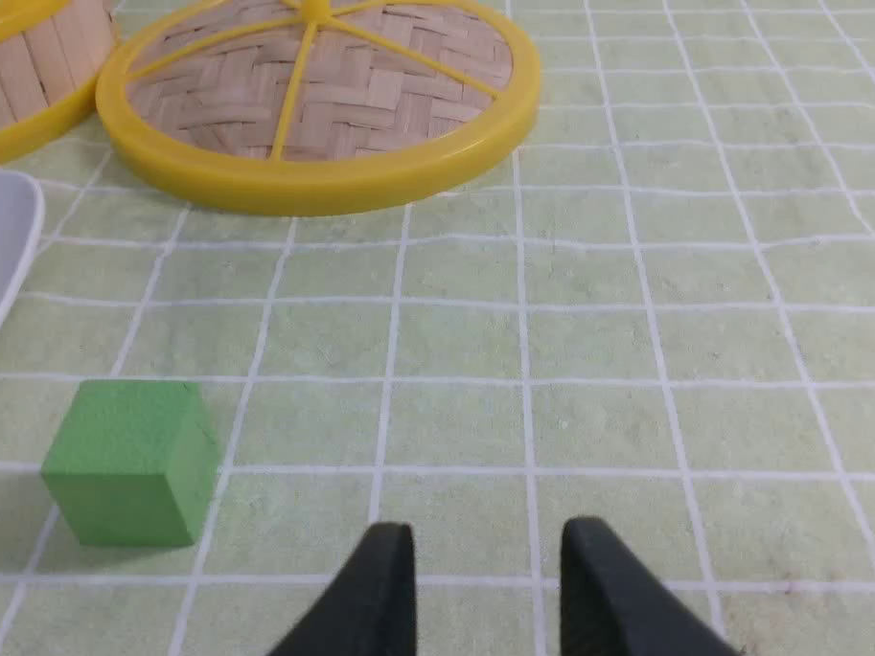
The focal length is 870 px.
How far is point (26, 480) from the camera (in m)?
0.273
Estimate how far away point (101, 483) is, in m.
0.234
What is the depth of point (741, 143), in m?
0.419
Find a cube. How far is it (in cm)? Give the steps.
Location: (127, 472)
Edges: (45, 461), (217, 465)
Apparent span = √((217 − 45)² + (465 − 461)²) = 172 px
True span ≈ 4.9 cm
Depth = focal length × true span ÷ apparent span = 870 × 4.9 ÷ 172 = 24.8 cm
